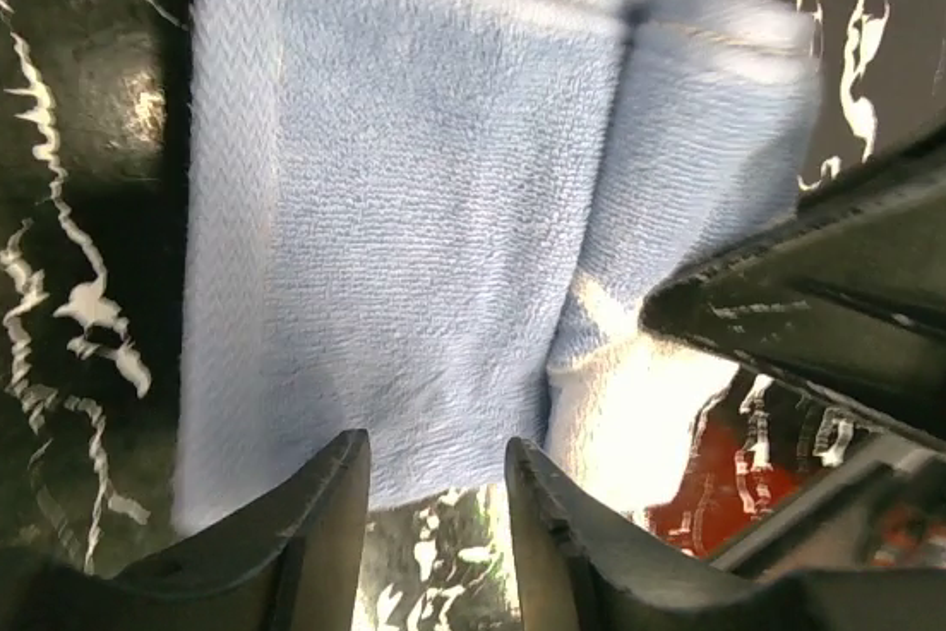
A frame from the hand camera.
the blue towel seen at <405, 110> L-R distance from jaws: left by 0.7 centimetres
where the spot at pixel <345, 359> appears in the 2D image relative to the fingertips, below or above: above
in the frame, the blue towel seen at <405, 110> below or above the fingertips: above
